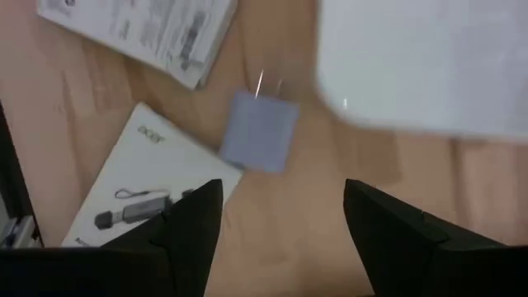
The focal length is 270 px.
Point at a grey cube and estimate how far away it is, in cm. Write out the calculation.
Position in the image: (260, 130)
Edges: (249, 168), (268, 96)
Size in pixels = √((268 - 249)² + (168 - 96)²) = 74 px
Real size ≈ 5.1 cm
Distance = focal length × real size / size in pixels = 270 × 5.1 / 74 = 18.6 cm
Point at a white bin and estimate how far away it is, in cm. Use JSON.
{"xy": [429, 66], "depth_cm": 17.7}
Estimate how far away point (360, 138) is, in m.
0.18
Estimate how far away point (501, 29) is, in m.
0.17
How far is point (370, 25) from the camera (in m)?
0.18
